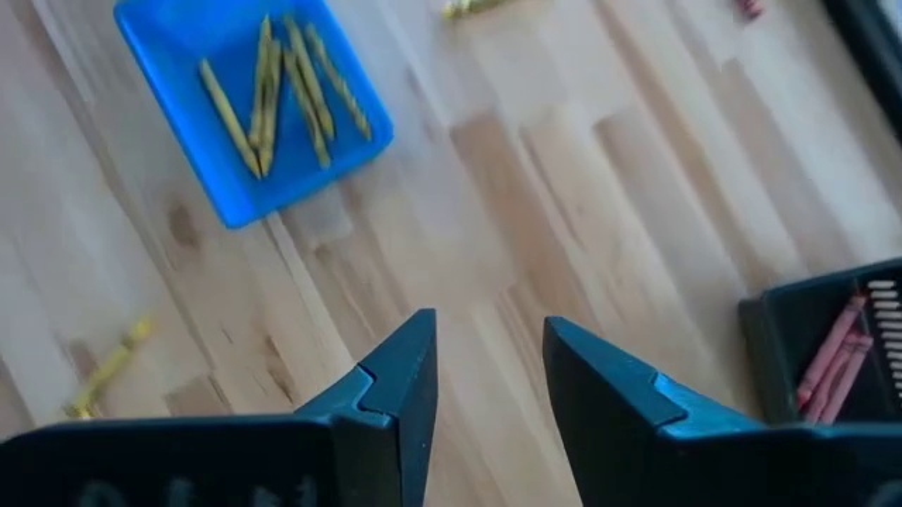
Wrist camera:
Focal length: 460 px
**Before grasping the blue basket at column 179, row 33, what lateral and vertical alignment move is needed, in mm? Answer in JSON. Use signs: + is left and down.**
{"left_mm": 196, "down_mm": -87}

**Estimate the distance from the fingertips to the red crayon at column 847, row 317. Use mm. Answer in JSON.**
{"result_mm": 325}

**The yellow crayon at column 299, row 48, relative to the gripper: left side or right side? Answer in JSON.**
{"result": "left"}

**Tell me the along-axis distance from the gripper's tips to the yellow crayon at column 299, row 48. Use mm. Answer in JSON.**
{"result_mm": 250}

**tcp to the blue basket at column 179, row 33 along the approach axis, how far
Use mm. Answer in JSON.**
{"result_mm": 236}

